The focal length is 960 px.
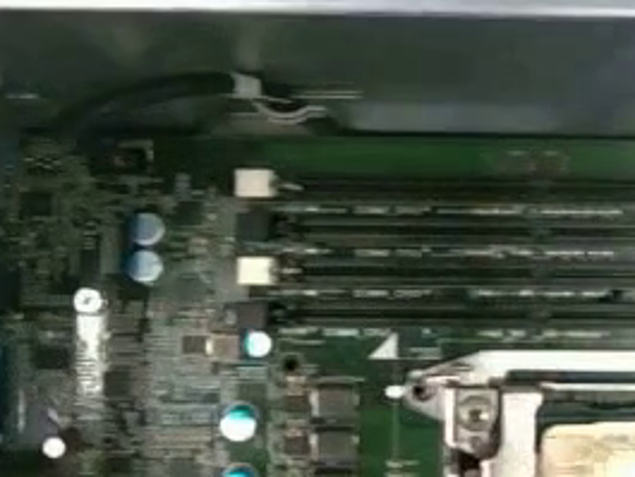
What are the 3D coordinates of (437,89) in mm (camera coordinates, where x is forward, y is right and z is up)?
(191, 24, 30)

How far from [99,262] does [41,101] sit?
6.0 centimetres

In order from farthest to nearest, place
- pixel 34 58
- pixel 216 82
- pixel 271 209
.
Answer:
pixel 271 209 > pixel 216 82 > pixel 34 58

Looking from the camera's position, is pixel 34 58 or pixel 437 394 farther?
pixel 437 394

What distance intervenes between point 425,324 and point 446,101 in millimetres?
60

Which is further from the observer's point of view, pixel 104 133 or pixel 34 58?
pixel 104 133

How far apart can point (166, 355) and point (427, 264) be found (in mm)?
68

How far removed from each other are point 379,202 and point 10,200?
0.298 ft

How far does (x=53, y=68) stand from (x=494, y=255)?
0.387 feet

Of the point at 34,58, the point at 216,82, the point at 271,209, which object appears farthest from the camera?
the point at 271,209

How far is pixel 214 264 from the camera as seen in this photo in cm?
23.5

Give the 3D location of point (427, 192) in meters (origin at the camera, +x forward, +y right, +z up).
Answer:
(0.234, 0.027, 0.011)

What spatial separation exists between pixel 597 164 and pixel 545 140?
0.051 feet

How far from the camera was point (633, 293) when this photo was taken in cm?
23.4

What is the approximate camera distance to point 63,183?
236 mm

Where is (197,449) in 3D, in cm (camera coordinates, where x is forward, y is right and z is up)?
(23.4, -2.9, -5.2)

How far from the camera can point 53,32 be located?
0.474 feet

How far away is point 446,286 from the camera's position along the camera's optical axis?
23.4cm

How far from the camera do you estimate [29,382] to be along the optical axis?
234 mm

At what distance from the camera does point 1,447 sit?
23.1 cm

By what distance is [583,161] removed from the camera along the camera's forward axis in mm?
234

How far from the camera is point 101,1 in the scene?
0.289ft

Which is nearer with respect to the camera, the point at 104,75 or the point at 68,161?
the point at 104,75
